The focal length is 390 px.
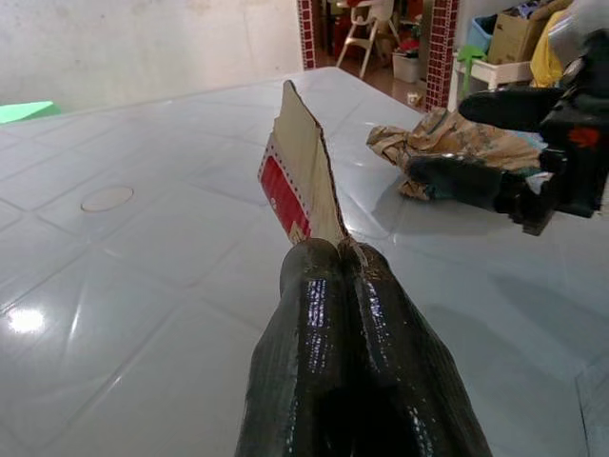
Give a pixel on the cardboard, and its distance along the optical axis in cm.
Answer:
(300, 167), 15.7 cm

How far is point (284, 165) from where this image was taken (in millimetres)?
171

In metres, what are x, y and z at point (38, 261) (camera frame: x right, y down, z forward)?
(-0.202, 0.025, 0.289)

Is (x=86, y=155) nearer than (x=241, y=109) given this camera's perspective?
Yes

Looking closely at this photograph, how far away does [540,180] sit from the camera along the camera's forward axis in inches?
6.99

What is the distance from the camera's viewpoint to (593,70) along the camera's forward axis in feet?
0.578

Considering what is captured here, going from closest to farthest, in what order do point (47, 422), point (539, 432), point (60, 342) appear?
point (539, 432) → point (47, 422) → point (60, 342)

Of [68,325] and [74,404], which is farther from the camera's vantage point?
[68,325]

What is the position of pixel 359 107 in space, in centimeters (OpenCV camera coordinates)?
(7.1, -16.6, 52.8)

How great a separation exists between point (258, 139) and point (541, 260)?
0.325 meters

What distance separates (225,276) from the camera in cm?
25.4

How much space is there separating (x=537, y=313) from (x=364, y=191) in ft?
0.544

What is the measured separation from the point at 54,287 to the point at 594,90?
12.95 inches

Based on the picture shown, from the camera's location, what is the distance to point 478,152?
0.314 m

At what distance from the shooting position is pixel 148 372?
0.196 meters

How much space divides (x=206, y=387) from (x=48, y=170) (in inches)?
15.08

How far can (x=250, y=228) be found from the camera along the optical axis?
298 millimetres

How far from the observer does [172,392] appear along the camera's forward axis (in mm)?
185
